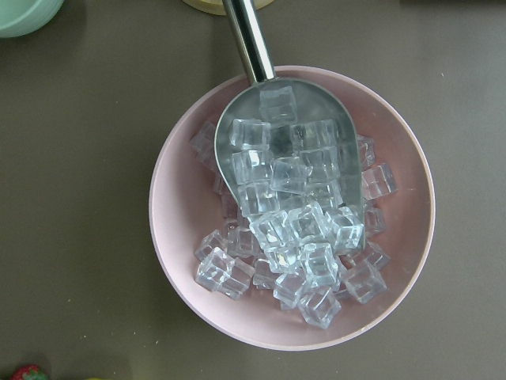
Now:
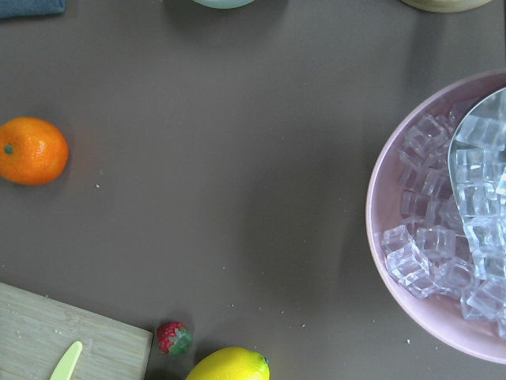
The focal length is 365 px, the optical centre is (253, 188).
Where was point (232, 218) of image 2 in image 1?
[69, 248]
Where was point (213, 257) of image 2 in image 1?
[57, 291]
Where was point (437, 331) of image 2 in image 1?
[239, 330]
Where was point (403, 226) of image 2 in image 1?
[216, 231]
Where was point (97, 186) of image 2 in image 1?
out of view
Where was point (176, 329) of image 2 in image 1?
[25, 374]
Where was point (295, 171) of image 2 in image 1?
[123, 190]
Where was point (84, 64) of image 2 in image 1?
out of view
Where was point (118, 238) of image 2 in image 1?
out of view
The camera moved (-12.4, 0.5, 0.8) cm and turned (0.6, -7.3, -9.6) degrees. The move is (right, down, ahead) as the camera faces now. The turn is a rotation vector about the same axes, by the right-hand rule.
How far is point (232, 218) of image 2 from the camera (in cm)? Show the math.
In image 1: (69, 248)
Lens distortion: small
Corrected for the turn = (69, 248) rotated by (-0.6, 7.3, 9.6) degrees = (117, 222)
Disparity in x = 117 - 232 = -115 px
Pixels from centre = 117 - 253 = -136 px
Depth = (focal length · move right - pixels from centre · move ahead) / disparity = (365 · (-12.4) - (-136) · 0.8) / (-115) = (-4526 - (-108.8)) / (-115) = -4417.2 / (-115) = 38.4 cm
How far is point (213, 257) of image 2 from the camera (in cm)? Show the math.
In image 1: (57, 291)
Lens distortion: small
Corrected for the turn = (57, 291) rotated by (-0.6, 7.3, 9.6) degrees = (99, 260)
Disparity in x = 99 - 213 = -114 px
Pixels from centre = 99 - 253 = -154 px
Depth = (focal length · move right - pixels from centre · move ahead) / disparity = (365 · (-12.4) - (-154) · 0.8) / (-114) = (-4526 - (-123.2)) / (-114) = -4402.8 / (-114) = 38.6 cm
